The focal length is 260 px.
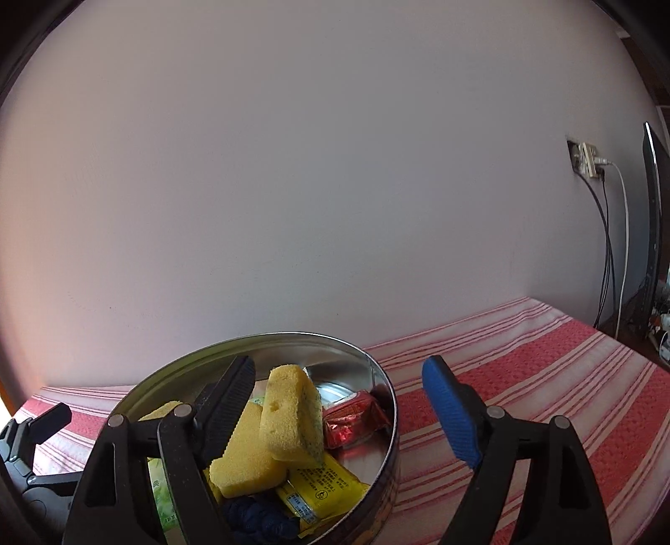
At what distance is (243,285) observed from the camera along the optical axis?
393mm

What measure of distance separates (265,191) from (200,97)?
21.6 centimetres

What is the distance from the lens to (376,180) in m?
0.389

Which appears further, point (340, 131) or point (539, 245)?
point (539, 245)

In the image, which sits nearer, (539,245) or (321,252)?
(321,252)

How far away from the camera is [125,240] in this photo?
0.348 meters

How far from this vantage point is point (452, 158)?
39.6 centimetres

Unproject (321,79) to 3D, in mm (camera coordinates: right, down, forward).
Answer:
(-22, -317, 335)

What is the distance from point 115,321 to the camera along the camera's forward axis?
367 millimetres

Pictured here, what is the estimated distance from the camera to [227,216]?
36.9 cm

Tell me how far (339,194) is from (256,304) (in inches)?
8.60

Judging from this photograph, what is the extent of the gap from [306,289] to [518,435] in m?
0.371

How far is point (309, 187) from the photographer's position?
37.8cm

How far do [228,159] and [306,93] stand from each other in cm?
16.4

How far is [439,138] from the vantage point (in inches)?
15.18

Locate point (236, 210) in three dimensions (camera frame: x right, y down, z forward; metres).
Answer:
(-0.151, -0.097, 0.369)

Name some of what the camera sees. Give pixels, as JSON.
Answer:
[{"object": "green-speckled sponge", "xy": [293, 415]}, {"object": "yellow packet", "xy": [322, 491]}, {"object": "wall socket", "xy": [586, 162]}, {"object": "red packet", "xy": [352, 424]}, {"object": "round metal tin", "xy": [293, 340]}]
